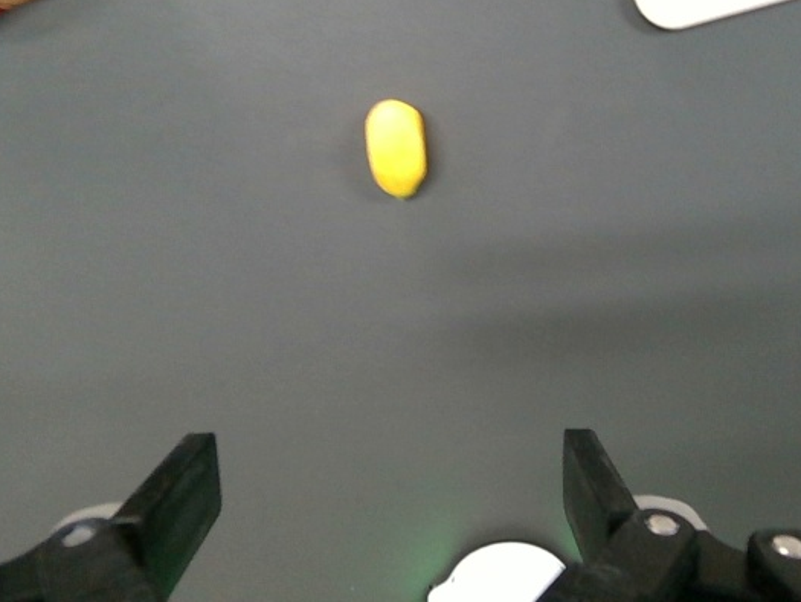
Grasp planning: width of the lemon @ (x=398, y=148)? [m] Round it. 0.05 m
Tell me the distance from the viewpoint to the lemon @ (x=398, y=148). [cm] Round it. 49 cm
